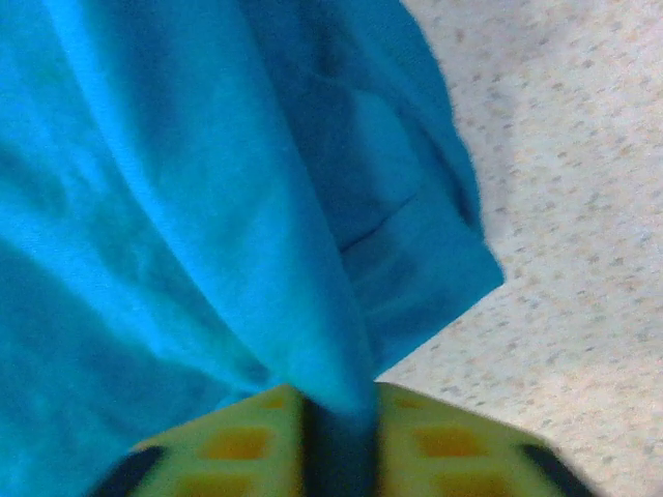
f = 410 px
what is distance of the shirt seen at (155,207) to the camera
Options: 4.2 inches | 9.5 inches | 6.3 inches
4.2 inches
Estimate the distance from the camera to the point at (295,267).
Options: 6.0 inches | 3.9 inches
3.9 inches
How much distance lies between the point at (447,418) and the shirt seen at (155,207), point to point?
Options: 3.4 inches | 0.3 inches | 0.7 inches | 1.6 inches
3.4 inches
Is the point at (591,227) out past 9.2 inches from the camera?
Options: Yes | No
No
Report the depth value at the point at (447,418).
Options: 5.3 inches | 2.8 inches
2.8 inches
